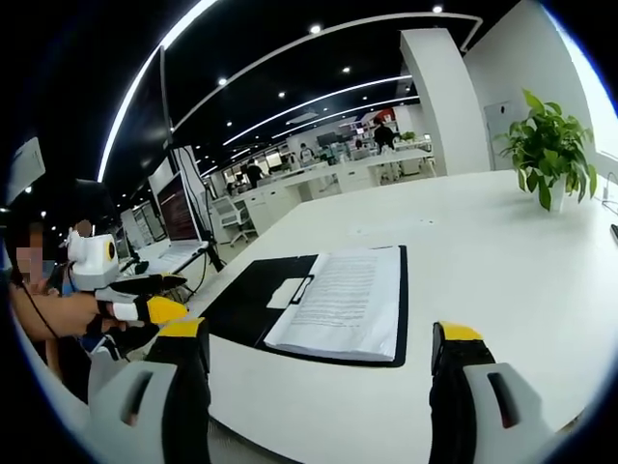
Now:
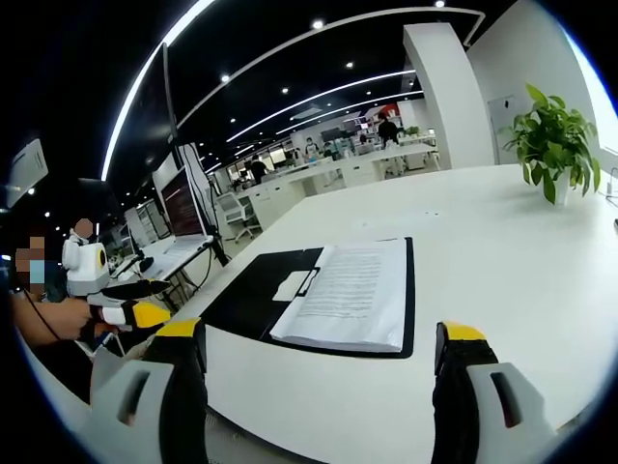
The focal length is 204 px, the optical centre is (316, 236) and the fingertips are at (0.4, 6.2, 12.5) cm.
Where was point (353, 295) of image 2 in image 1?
[347, 304]
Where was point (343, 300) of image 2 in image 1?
[336, 308]
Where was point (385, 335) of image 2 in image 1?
[378, 345]
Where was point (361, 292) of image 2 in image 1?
[354, 301]
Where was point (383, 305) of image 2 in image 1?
[376, 315]
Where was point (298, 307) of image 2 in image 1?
[292, 315]
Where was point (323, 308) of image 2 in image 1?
[316, 317]
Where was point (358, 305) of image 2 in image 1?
[351, 314]
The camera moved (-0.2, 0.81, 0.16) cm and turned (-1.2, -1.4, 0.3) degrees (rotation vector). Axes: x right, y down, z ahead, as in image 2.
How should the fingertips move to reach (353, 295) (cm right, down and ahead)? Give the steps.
In image 1: (347, 304)
Lens distortion: small
With the camera's turn undone = (347, 304) rotated by (1.2, 1.4, -0.3) degrees = (352, 299)
Disparity in y = 299 - 295 = 4 px, too small to triangulate
Depth by eye ≈ 34.4 cm
Right of the camera ≈ 6.5 cm
Down from the camera ≈ 10.3 cm
From the fingertips = (right, down, depth) - fingertips = (6.5, 10.3, 34.4) - (0.4, 6.2, 12.5) = (6.1, 4.1, 21.9) cm
Between the fingers? no
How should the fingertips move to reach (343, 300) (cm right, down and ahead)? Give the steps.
In image 1: (336, 308)
Lens distortion: small
With the camera's turn undone = (336, 308) rotated by (1.2, 1.4, -0.3) degrees = (341, 303)
Disparity in y = 303 - 300 = 3 px, too small to triangulate
Depth by eye ≈ 34.1 cm
Right of the camera ≈ 4.6 cm
Down from the camera ≈ 11.1 cm
From the fingertips = (right, down, depth) - fingertips = (4.6, 11.1, 34.1) - (0.4, 6.2, 12.5) = (4.2, 4.9, 21.6) cm
Between the fingers? no
